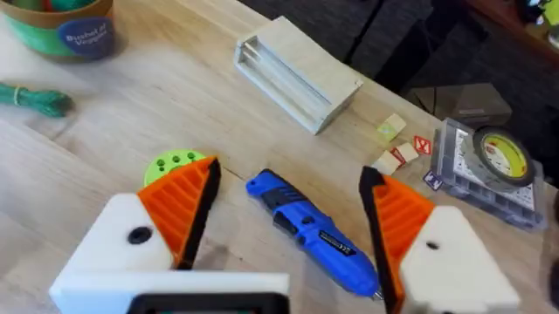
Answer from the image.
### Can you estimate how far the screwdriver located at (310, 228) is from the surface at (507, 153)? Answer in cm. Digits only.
39.1

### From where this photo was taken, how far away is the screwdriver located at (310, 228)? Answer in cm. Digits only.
38.9

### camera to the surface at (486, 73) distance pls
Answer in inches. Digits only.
90.8

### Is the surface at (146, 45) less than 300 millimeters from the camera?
nope

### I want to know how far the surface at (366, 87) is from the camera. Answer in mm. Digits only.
595

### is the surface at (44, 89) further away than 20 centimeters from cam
yep

